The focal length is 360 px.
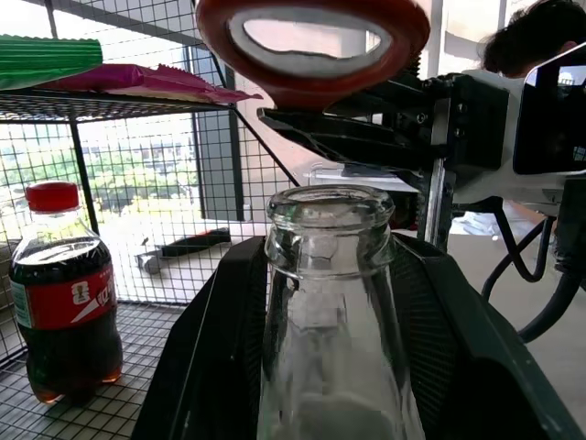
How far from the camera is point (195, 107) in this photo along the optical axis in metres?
0.28

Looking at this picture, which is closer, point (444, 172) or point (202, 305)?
point (202, 305)

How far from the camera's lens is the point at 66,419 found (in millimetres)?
244

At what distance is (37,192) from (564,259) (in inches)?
11.08

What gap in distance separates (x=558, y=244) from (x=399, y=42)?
0.339 feet

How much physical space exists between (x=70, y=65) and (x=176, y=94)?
8.0cm

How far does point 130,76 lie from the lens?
0.17 meters

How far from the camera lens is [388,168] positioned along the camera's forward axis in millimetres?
157

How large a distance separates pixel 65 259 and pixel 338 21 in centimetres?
23.7

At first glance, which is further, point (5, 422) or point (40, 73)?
point (5, 422)

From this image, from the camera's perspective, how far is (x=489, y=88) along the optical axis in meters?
0.15

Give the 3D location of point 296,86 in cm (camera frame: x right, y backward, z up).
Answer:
(0.0, -10.0, 3.7)

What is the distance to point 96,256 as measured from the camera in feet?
0.83

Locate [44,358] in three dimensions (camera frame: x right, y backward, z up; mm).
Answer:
(-173, -246, -96)

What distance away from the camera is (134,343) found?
1.076 feet

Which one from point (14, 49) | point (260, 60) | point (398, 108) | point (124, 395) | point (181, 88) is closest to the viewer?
point (260, 60)

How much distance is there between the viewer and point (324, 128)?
133 millimetres

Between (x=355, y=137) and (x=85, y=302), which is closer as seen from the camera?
(x=355, y=137)

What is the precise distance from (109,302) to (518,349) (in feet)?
0.89

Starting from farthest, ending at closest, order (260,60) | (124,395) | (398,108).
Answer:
(124,395) → (398,108) → (260,60)

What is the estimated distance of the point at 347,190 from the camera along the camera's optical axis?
9.3cm

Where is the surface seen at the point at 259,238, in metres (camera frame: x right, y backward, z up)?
(-0.010, -0.103, -0.005)
